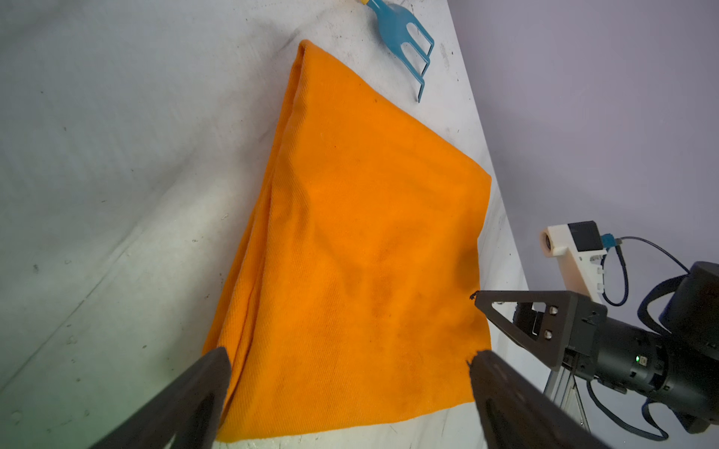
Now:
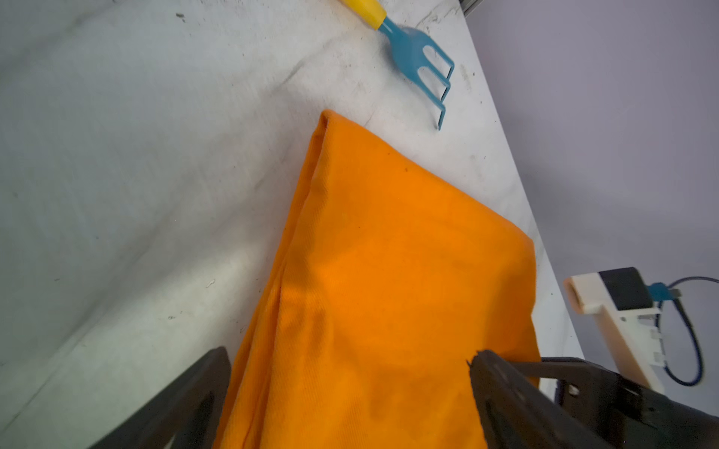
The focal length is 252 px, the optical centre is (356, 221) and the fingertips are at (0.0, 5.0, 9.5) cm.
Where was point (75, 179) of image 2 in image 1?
[110, 118]
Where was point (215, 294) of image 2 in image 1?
[228, 225]
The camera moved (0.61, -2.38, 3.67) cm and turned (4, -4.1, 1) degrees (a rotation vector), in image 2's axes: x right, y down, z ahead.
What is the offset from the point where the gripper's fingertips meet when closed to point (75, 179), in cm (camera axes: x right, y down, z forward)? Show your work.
Same point in image 1: (110, 118)
Lens distortion: small
With the camera's turn undone = (110, 118) rotated by (-4, 4.1, -1) degrees = (147, 147)
Parallax in x = 147 - 75 = 72 px
Pixels from centre = 147 - 356 = -209 px
Depth = (focal length * move right - pixels from centre * move ahead) / parallax = (252 * 0.61 - (-209) * 3.67) / 72 = (153.72 - (-767.03)) / 72 = 920.75 / 72 = 12.8 cm
Right of the camera = (x - centre x) * depth / focal length = (75 - 356) * 12.8 / 252 = -14.3 cm
Down from the camera = (y - centre y) * depth / focal length = (179 - 221) * 12.8 / 252 = -2.1 cm
Offset = (right, down, depth) - fingertips = (-14.3, -2.1, 12.8) - (0.0, 5.0, 9.5) = (-14.3, -7.1, 3.3) cm
Would closing now pinch that exact spot? no
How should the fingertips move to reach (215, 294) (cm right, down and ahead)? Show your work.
Same point in image 1: (228, 225)
Lens distortion: small, but non-square pixels can throw off triangulation
Estimated depth ~ 15.1 cm
Right of the camera ~ -8.4 cm
Down from the camera ~ 4.1 cm
Offset = (right, down, depth) - fingertips = (-8.4, 4.1, 15.1) - (0.0, 5.0, 9.5) = (-8.4, -0.9, 5.6) cm
Would closing now pinch that exact spot? no
